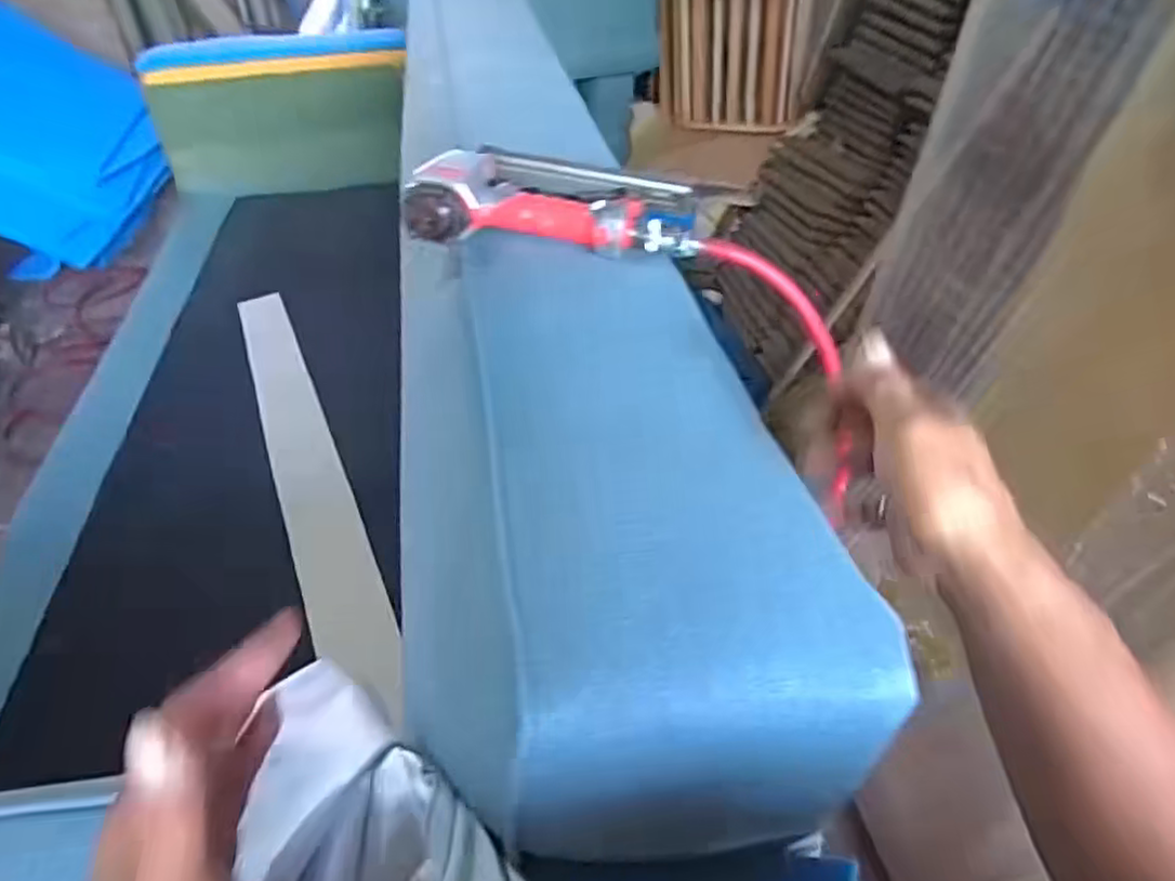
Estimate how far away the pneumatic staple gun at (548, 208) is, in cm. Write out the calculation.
Edges: (400, 200), (695, 215)
Actual span ≈ 24.1 cm
Span in pixels = sqrt((695 - 400)^2 + (215 - 200)^2) = 295 px
Focal length ≈ 700 px
Depth = focal length * actual span / span in pixels = 700 * 24.1 / 295 = 57.2 cm
